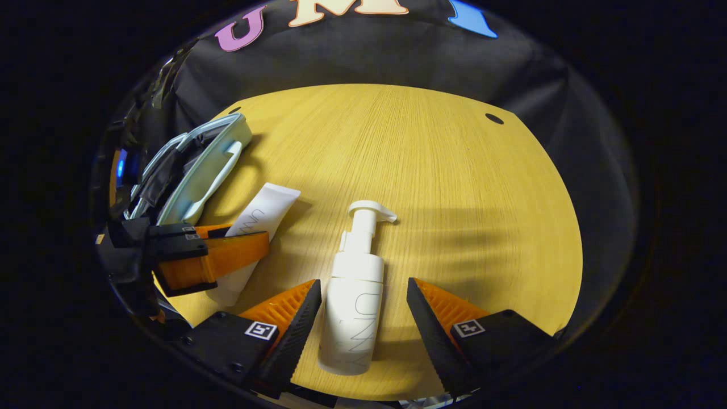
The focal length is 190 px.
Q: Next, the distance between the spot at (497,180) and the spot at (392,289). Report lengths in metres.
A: 0.234m
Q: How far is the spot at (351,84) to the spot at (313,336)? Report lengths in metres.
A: 0.671m
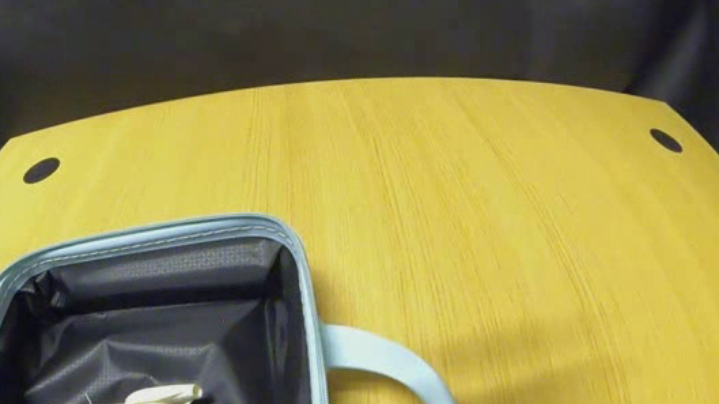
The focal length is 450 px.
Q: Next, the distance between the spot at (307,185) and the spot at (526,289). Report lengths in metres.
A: 0.234m
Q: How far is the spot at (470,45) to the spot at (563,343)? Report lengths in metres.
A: 0.492m
